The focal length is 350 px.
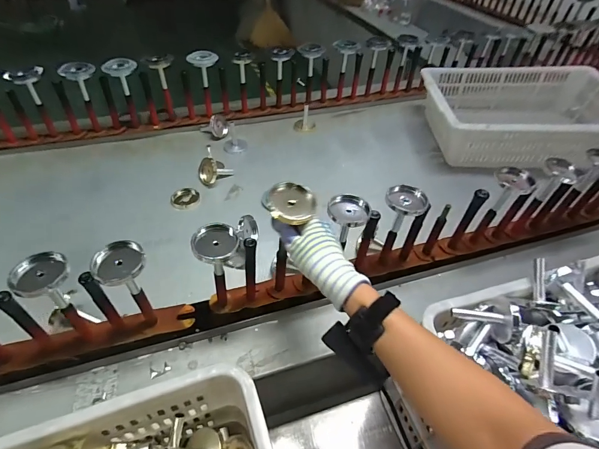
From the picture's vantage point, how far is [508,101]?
1.054 m

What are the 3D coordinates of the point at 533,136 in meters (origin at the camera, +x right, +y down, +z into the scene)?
(0.543, -0.205, 0.832)

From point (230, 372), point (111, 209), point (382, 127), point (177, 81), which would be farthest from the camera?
point (382, 127)

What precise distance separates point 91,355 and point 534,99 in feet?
4.134

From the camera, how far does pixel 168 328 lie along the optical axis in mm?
560

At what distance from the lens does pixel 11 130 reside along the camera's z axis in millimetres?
861

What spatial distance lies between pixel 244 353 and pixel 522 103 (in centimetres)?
106.2

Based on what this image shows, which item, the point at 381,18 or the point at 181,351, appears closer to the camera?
the point at 181,351

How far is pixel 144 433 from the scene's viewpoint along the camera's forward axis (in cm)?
45.4

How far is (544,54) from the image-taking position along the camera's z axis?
46.34 inches

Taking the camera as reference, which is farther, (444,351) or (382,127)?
(382,127)

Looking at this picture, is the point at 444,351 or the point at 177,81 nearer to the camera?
the point at 444,351

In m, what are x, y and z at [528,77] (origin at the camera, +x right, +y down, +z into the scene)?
(0.640, -0.412, 0.999)

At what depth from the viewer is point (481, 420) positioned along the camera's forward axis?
12.41 inches

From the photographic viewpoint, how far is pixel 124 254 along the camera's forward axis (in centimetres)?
44.3

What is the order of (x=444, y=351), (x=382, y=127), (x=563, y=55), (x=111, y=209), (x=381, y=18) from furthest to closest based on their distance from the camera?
1. (x=381, y=18)
2. (x=563, y=55)
3. (x=382, y=127)
4. (x=111, y=209)
5. (x=444, y=351)

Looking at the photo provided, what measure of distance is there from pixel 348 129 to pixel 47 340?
0.874 meters

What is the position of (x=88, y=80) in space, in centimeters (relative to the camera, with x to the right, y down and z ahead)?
(-52.7, -35.9, 83.8)

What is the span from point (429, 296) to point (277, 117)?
2.286ft

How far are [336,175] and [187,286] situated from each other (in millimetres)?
464

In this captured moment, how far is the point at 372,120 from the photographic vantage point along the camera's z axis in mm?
1073

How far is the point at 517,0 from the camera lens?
1600mm

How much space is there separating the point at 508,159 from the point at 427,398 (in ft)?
2.375
